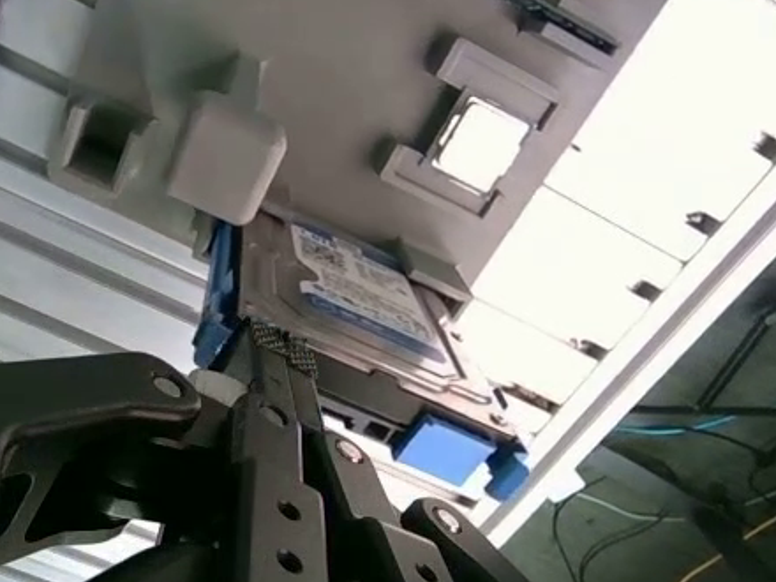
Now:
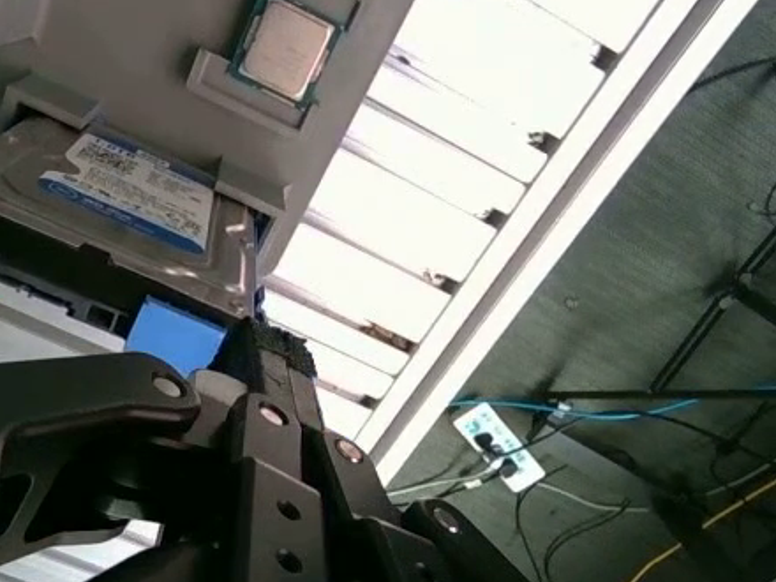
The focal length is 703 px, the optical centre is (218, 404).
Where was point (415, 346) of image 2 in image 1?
[557, 407]
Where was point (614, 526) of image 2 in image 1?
[652, 535]
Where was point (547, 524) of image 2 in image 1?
[584, 533]
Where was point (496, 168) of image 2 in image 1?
[655, 246]
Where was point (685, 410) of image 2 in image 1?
[728, 424]
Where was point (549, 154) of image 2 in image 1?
[708, 235]
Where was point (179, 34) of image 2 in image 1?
[373, 129]
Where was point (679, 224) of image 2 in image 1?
hidden
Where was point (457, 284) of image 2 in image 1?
[604, 351]
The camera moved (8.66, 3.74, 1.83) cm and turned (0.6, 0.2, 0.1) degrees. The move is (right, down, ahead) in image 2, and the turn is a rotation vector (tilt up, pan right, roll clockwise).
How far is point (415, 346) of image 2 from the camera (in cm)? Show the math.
In image 1: (557, 407)
Lens distortion: small
Corrected for the turn = (557, 407) rotated by (-0.6, -0.2, -0.1) degrees = (554, 414)
Parallax in x = 554 - 415 = 139 px
Pixels from centre = 554 - 218 = 336 px
Depth = (focal length * move right - pixels from centre * move ahead) / parallax = (703 * 8.66 - 336 * 1.83) / 139 = (6087.98 - 614.88) / 139 = 5473.1 / 139 = 39.4 cm
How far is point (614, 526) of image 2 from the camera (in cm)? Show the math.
In image 1: (652, 535)
Lens distortion: small
Corrected for the turn = (652, 535) rotated by (-0.6, -0.2, -0.1) degrees = (650, 542)
Parallax in x = 650 - 614 = 36 px
Pixels from centre = 650 - 218 = 432 px
Depth = (focal length * move right - pixels from centre * move ahead) / parallax = (703 * 8.66 - 432 * 1.83) / 36 = (6087.98 - 790.56) / 36 = 5297.42 / 36 = 147.2 cm
